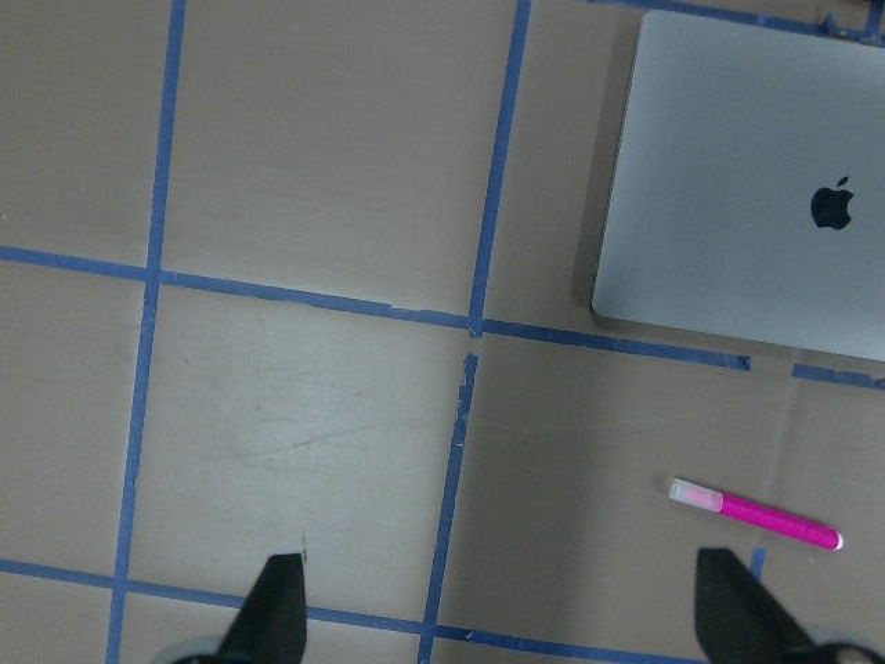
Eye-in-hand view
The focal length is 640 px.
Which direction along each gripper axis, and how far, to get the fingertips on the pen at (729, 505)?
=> right: 19.6 centimetres, down: 10.5 centimetres, forward: 30.9 centimetres
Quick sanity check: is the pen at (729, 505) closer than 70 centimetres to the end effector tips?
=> yes
